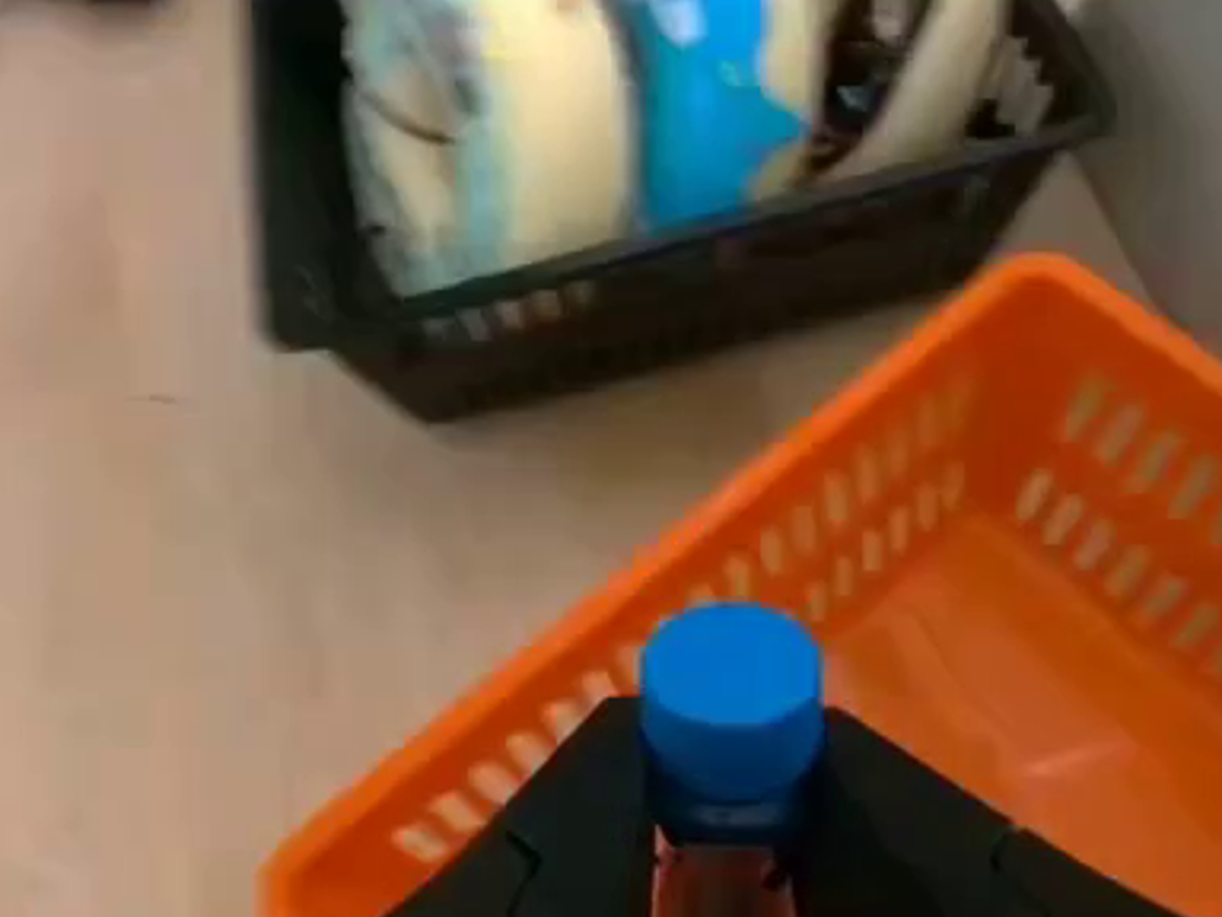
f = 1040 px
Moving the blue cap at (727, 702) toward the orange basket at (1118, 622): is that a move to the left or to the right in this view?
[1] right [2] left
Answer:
[1] right
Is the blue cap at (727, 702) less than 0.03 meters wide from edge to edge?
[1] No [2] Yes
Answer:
[2] Yes
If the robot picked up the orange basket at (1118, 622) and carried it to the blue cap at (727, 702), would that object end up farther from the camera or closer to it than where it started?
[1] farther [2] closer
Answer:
[2] closer
